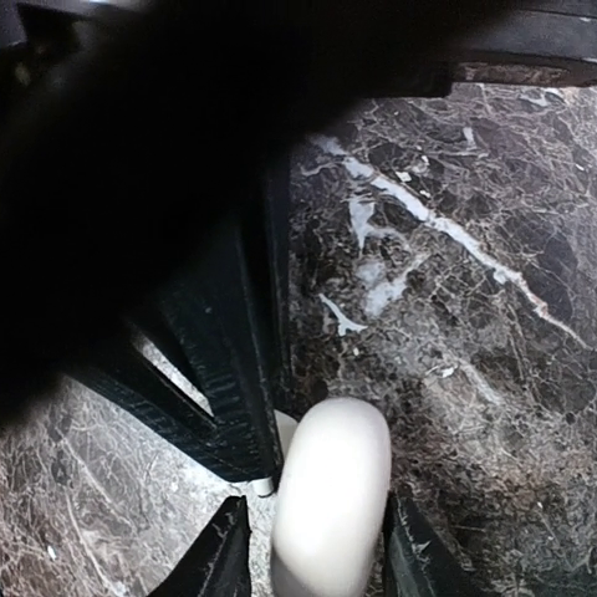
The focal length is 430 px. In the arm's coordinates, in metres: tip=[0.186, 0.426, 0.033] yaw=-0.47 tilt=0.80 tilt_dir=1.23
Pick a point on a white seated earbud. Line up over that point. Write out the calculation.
White seated earbud: pixel (336, 469)
Where the gripper would land: (317, 516)
Error right in the picture ≈ 0.006 m
Error up in the picture ≈ 0.013 m
Picture right, in the arm's axes = (cos(yaw), sin(yaw)) = (cos(-0.47), sin(-0.47)) = (0.892, -0.453)
Picture up, in the arm's axes = (-sin(yaw), cos(yaw)) = (0.453, 0.892)
Move = error right * picture right + error up * picture up = 0.006 * (0.892, -0.453) + 0.013 * (0.453, 0.892) = (0.011, 0.009) m
Target = tip + move = (0.186, 0.426) + (0.011, 0.009) = (0.197, 0.435) m
Distance to move = sqrt(0.011^2 + 0.009^2) = 0.014 m
Lined up already (within 0.02 m)? 0.014 < 0.02, so yes
